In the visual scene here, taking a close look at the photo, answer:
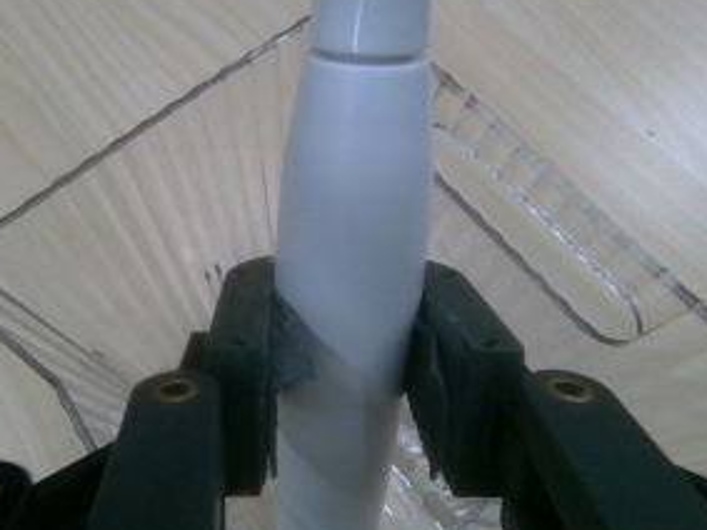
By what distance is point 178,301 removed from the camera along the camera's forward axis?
201 millimetres

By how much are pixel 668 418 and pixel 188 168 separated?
0.205 metres

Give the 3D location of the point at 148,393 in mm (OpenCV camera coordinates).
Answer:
(-26, 16, 66)

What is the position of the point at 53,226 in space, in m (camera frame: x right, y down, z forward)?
(-0.120, -0.016, 0.205)

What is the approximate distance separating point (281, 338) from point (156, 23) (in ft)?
0.761

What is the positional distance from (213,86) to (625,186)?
0.615 ft

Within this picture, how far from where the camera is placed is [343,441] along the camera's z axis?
96mm

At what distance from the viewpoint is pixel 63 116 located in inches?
9.03

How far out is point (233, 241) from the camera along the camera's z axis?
0.216m

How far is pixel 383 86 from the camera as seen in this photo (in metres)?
0.076

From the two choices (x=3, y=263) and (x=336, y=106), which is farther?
(x=3, y=263)

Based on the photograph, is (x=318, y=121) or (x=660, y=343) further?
(x=660, y=343)

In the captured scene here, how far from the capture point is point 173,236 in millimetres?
212

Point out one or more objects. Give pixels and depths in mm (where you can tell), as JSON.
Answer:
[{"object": "clear bin", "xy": [133, 163]}, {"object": "white toothbrush", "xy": [348, 253], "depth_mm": 83}]

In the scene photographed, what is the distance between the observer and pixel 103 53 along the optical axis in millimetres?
247

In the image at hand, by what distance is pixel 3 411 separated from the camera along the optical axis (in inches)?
6.87

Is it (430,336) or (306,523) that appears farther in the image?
(306,523)

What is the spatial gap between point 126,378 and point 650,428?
185 mm
